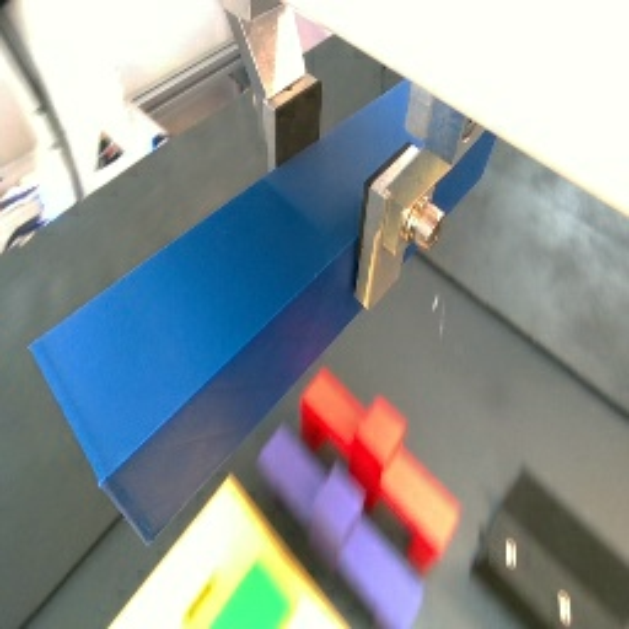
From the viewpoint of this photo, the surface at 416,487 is 0.331m away.
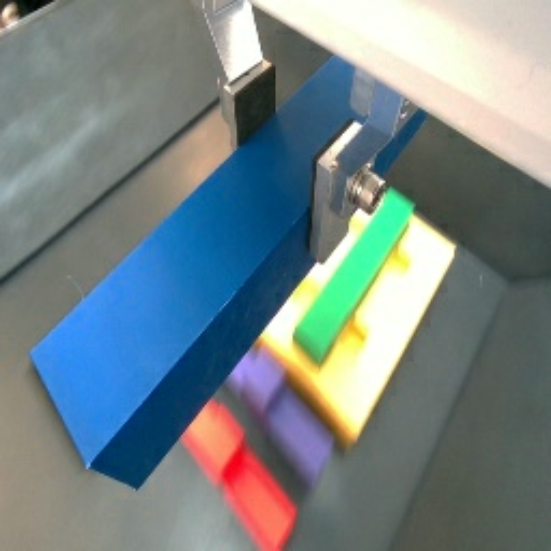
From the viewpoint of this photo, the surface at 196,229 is 0.116m away.
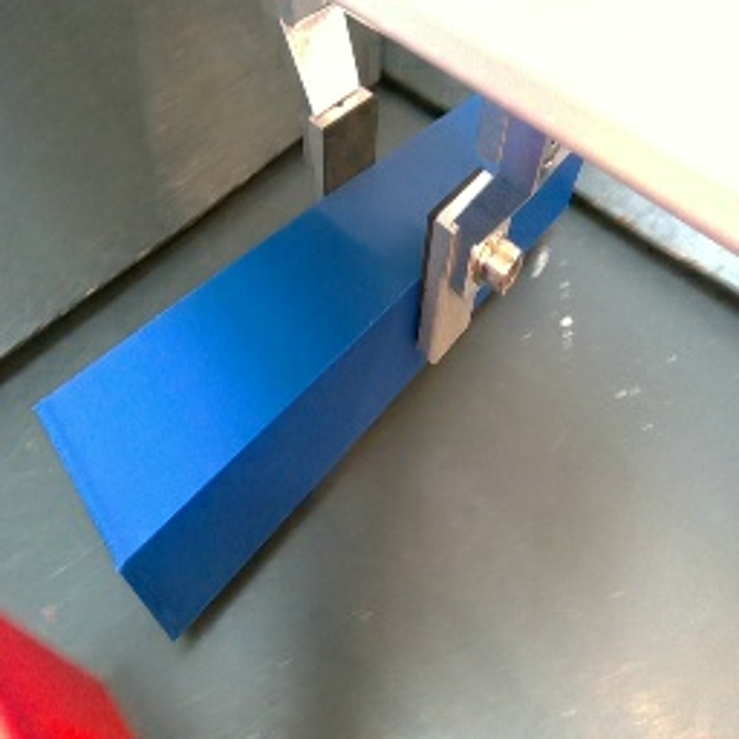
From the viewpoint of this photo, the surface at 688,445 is 0.164m away.
